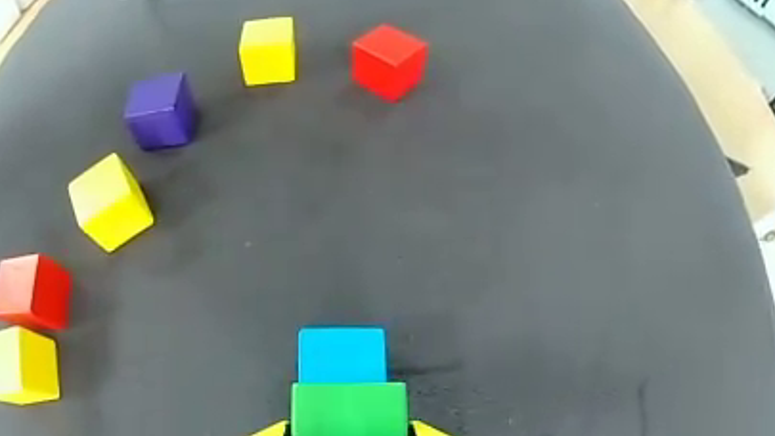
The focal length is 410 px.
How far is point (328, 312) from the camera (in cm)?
17.3
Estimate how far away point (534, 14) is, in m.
0.269
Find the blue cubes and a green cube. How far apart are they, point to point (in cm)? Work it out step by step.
Blue cubes: pixel (341, 352), depth ≈ 13.7 cm
Green cube: pixel (349, 435), depth ≈ 9.5 cm
Gap in the image plane ≈ 1.4 cm
Depth gap = 13.7 − 9.5 = 4.2 cm
Straight-line distance = √(gap in the image plane² + depth gap²) = √(1.4² + 4.2²) = 4.4 cm
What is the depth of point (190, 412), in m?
0.154
